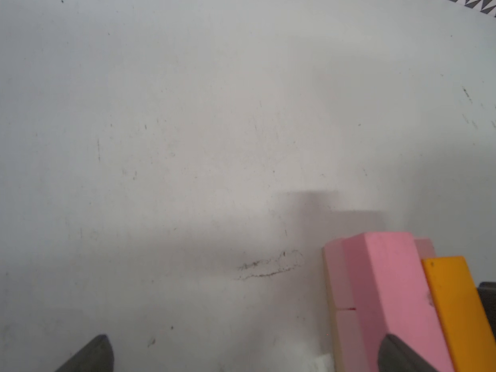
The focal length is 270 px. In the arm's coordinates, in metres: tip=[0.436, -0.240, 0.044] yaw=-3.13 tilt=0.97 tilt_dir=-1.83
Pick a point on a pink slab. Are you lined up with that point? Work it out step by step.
Pink slab: at (387, 280)
Spot straight below the gripper: (217, 346)
Error right in the image: about 0.062 m
Error up in the image: about 0.023 m
Image right, in the arm's axes = (cos(yaw), sin(yaw)) = (cos(-3.13), sin(-3.13)) = (-1.000, -0.012)
Image up, in the arm's axes = (-sin(yaw), cos(yaw)) = (0.012, -1.000)
Move = error right * image right + error up * image up = 0.062 * (-1.000, -0.012) + 0.023 * (0.012, -1.000) = (-0.062, -0.024) m
New position = tip + move = (0.436, -0.240) + (-0.062, -0.024) = (0.374, -0.264) m
Length of the move = sqrt((-0.062)^2 + (-0.024)^2) = 0.066 m
Lined up (within 0.02 m)? 0.066 >= 0.02, so no
